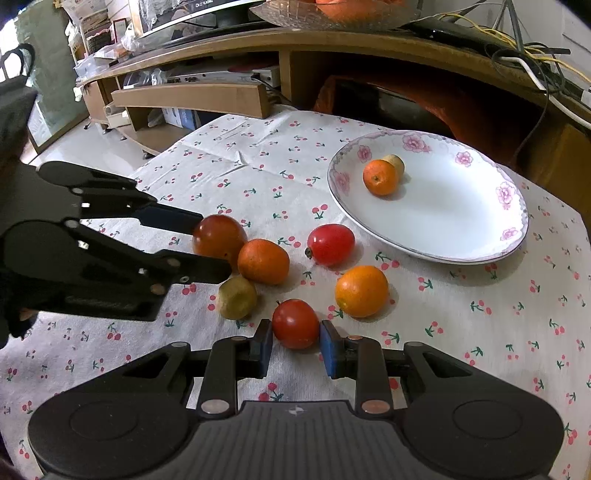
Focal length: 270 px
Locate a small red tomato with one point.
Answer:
column 295, row 325
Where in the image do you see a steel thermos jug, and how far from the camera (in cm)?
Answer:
I'd need a view that shows the steel thermos jug, and this one doesn't.
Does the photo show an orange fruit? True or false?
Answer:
true
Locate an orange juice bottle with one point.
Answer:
I don't see the orange juice bottle anywhere in the frame.
